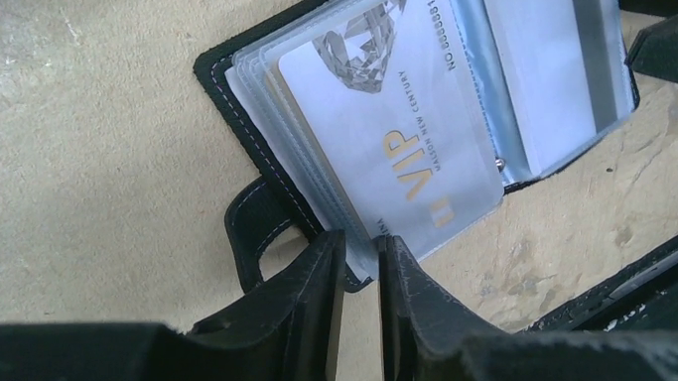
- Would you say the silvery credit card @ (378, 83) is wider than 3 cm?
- Yes.
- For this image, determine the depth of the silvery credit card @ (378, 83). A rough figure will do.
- 13 cm.
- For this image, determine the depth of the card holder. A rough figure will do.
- 13 cm.
